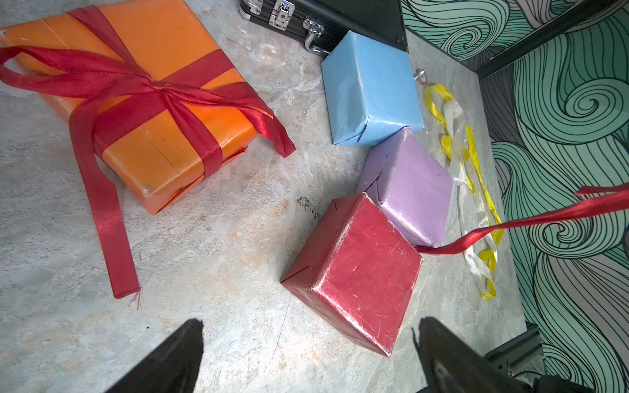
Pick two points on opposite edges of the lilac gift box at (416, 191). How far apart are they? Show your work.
Real size ≈ 15.7 cm
Opposite edges: (371, 149), (447, 219)
Size in pixels = √((447 - 371)² + (219 - 149)²) = 103 px
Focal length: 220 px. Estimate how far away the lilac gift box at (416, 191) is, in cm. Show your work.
Distance from the camera = focal length × real size / size in pixels = 220 × 15.7 / 103 = 33.5 cm
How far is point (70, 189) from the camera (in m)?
0.203
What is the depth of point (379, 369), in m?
0.328
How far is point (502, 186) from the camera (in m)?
0.682
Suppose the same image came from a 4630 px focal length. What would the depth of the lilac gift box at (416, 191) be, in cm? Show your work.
Distance from the camera = focal length × real size / size in pixels = 4630 × 15.7 / 103 = 705.7 cm
